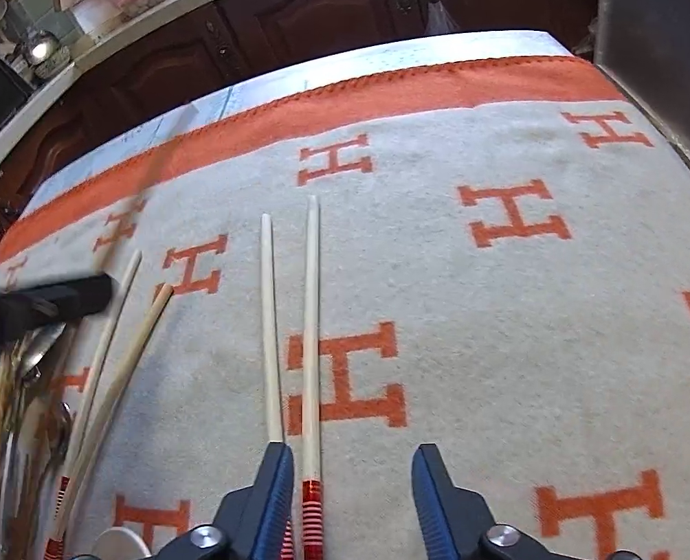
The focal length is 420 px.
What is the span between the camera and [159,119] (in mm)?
444

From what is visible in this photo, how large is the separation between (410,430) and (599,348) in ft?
0.261

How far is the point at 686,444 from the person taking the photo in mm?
104

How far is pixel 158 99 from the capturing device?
0.833 metres

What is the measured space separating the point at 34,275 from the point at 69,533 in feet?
0.853

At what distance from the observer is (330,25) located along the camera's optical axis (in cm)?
73.9

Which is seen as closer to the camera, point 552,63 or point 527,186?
point 527,186

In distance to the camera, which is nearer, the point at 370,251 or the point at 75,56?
the point at 370,251

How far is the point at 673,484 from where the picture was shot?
0.320 feet

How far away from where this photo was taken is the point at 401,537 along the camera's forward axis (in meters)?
0.117

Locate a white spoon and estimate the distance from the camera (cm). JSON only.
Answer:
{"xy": [121, 546], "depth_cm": 12.6}

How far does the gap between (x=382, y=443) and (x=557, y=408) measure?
64mm

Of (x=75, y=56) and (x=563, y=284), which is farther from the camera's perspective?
(x=75, y=56)

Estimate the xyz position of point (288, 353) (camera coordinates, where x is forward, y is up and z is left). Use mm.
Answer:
(176, -31, 24)

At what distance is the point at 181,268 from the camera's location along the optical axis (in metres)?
0.236

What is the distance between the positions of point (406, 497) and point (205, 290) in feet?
0.486

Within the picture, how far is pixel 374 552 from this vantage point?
11.6cm

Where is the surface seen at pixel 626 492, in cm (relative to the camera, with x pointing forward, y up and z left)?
(10.3, -6.5, -9.4)
